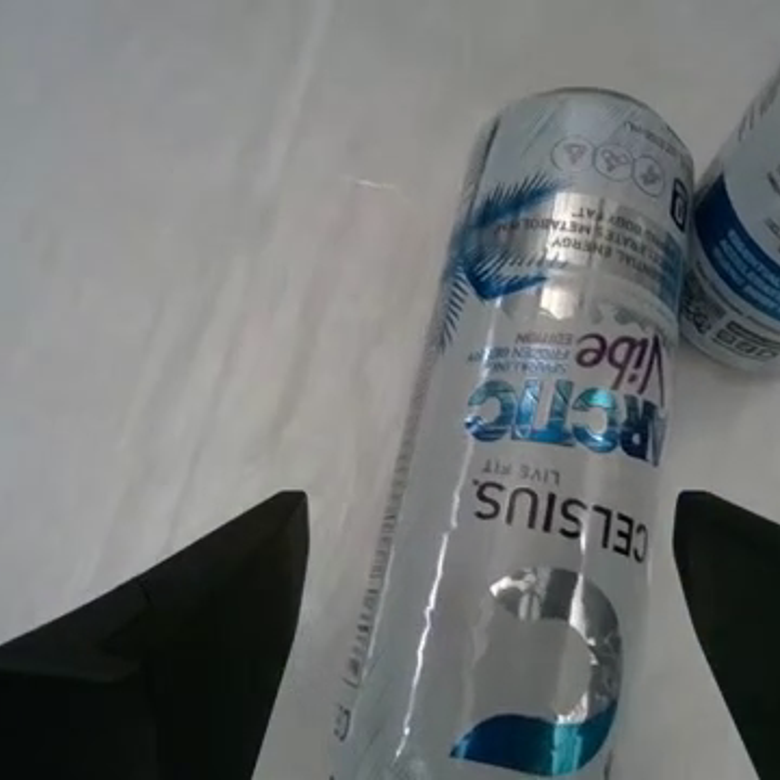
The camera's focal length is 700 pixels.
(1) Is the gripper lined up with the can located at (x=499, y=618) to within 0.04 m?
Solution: yes
